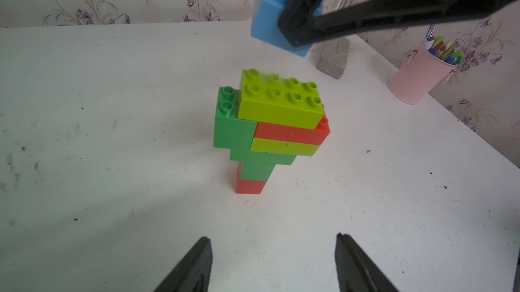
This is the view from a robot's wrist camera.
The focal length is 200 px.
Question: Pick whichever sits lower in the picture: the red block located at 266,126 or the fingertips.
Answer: The fingertips are lower in the picture.

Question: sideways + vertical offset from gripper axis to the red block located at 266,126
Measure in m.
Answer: Shift it 0.008 m to the left and 0.032 m up.

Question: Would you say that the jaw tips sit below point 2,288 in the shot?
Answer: No.

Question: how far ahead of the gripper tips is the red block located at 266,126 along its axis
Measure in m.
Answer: About 0.061 m, forward only.

